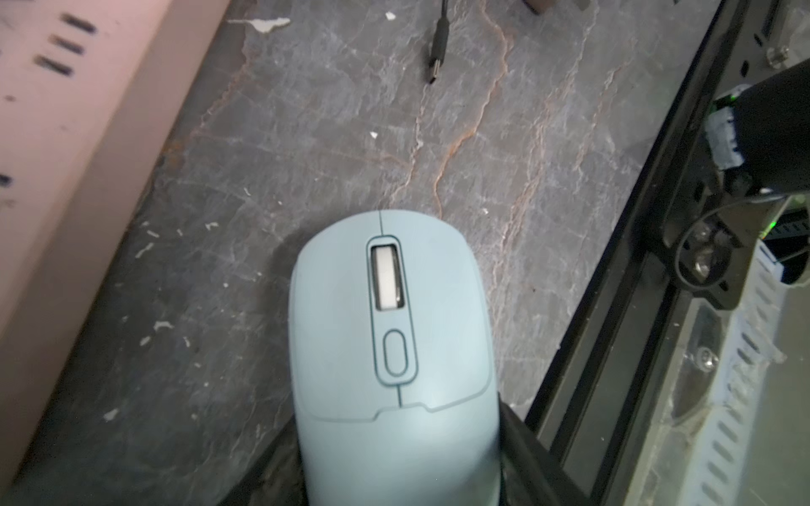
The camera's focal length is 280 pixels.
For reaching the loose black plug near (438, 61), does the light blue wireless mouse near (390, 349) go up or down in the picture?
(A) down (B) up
(B) up
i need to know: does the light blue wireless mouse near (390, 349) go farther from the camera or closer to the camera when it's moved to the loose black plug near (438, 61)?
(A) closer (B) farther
(B) farther
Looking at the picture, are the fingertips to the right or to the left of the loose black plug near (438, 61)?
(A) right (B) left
(B) left
